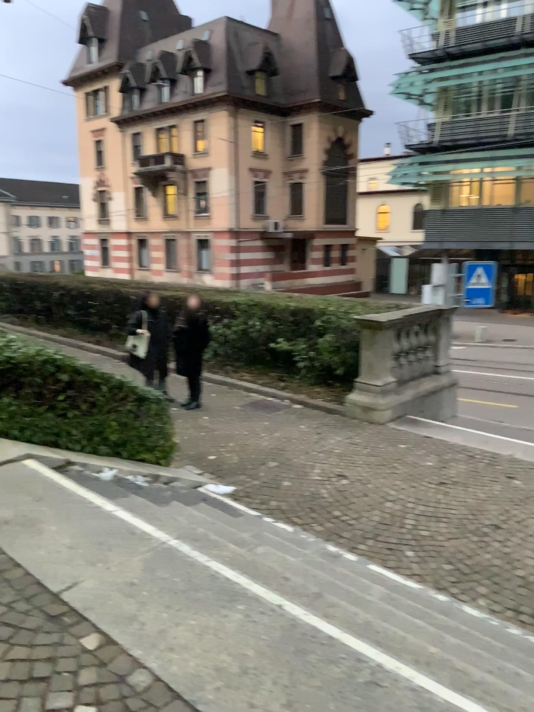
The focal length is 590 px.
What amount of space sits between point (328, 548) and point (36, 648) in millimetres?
2343

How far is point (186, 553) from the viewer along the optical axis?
117 inches

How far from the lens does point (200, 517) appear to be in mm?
3775

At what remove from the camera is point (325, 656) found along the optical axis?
2297mm

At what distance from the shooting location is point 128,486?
4.02 metres

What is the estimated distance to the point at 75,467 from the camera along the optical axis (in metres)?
4.27

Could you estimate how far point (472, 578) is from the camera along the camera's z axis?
4.31 meters

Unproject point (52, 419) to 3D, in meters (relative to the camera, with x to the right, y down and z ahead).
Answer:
(-1.80, 0.61, 4.99)

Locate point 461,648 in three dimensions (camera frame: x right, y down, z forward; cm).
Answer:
(89, 136, 268)

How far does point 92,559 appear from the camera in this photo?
2971mm

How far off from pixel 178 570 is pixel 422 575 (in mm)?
2126

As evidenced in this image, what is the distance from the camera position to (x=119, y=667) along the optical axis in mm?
2229

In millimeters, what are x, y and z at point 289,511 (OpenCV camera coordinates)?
(195, 1366, 4938)

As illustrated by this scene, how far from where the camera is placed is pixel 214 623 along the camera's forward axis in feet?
8.15
